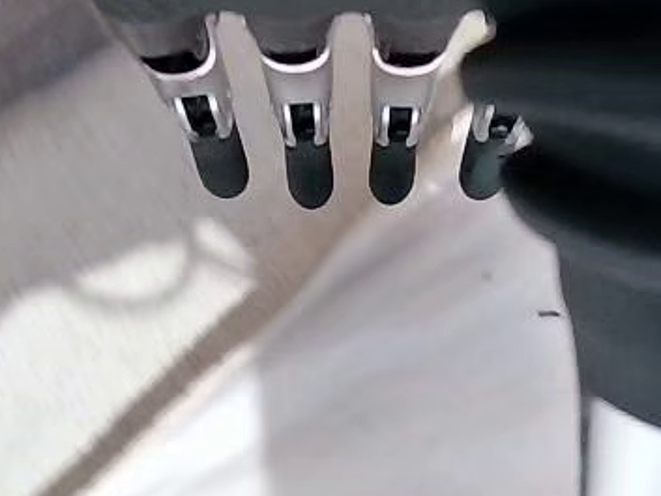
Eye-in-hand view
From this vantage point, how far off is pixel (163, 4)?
89 mm
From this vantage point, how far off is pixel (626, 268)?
60 mm
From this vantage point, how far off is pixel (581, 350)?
72 mm
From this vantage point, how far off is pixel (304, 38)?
132 mm
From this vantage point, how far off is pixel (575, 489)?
204 mm
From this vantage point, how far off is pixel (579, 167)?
63 mm
